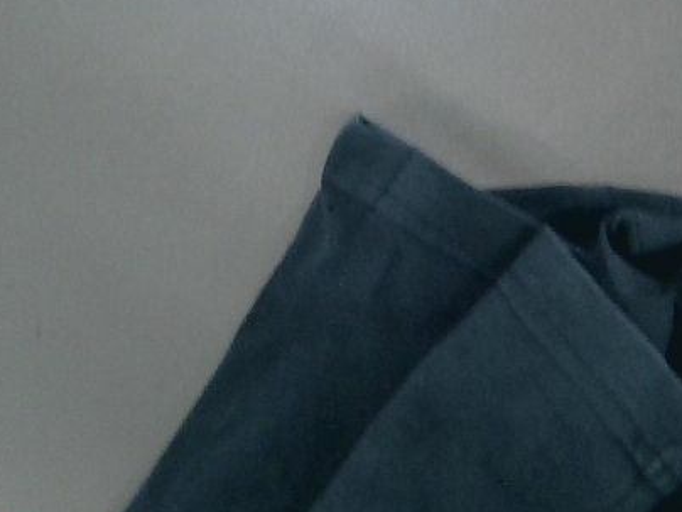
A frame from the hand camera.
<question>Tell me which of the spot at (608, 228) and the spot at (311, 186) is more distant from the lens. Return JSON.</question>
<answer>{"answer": "spot at (311, 186)"}</answer>
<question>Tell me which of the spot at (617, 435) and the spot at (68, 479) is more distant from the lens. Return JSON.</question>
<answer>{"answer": "spot at (68, 479)"}</answer>
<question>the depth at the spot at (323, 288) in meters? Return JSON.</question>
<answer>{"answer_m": 0.250}</answer>
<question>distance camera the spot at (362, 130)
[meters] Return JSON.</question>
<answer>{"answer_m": 0.243}</answer>
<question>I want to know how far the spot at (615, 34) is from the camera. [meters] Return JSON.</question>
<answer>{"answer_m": 0.232}</answer>
